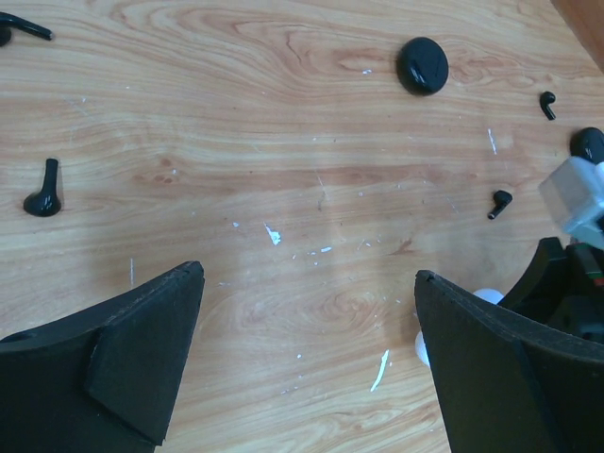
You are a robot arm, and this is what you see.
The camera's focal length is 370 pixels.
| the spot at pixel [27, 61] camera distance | 20.1 cm |
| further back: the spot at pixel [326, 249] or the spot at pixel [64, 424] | the spot at pixel [326, 249] |
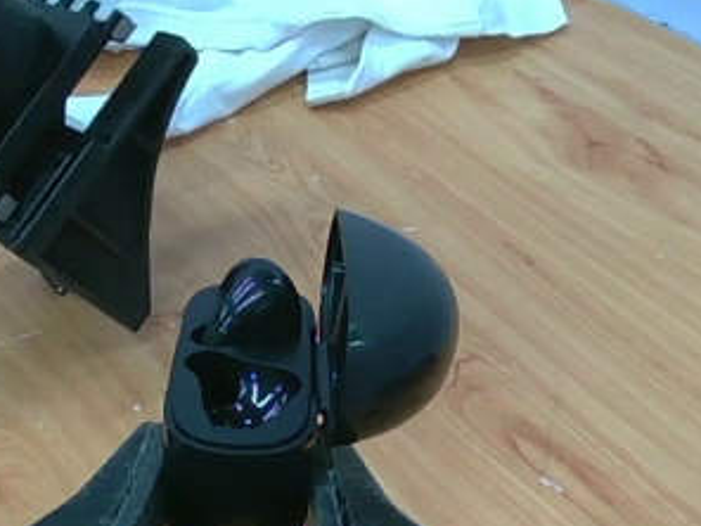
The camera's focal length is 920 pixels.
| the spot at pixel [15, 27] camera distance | 32.4 cm |
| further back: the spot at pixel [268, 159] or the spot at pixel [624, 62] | the spot at pixel [624, 62] |
